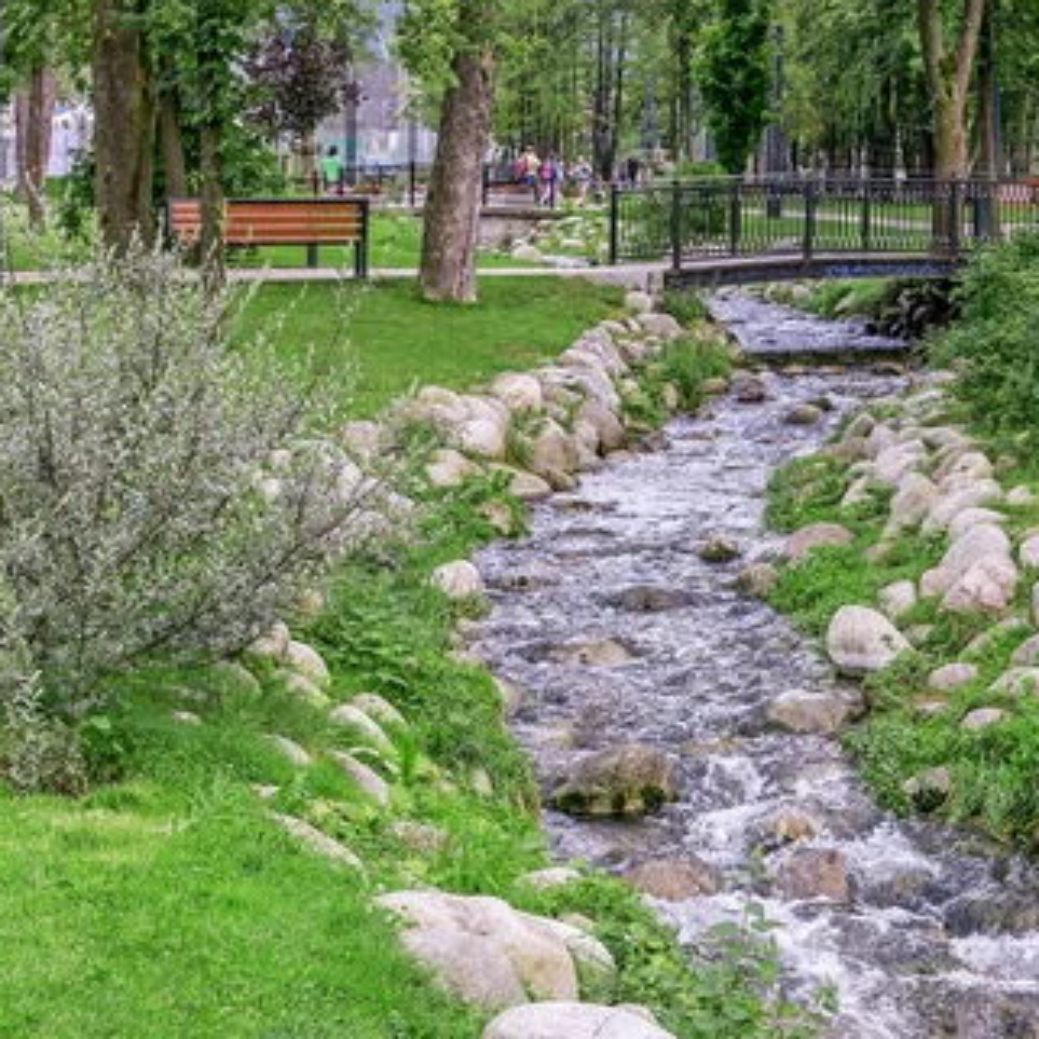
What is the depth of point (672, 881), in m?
7.78
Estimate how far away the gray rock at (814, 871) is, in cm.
789.5
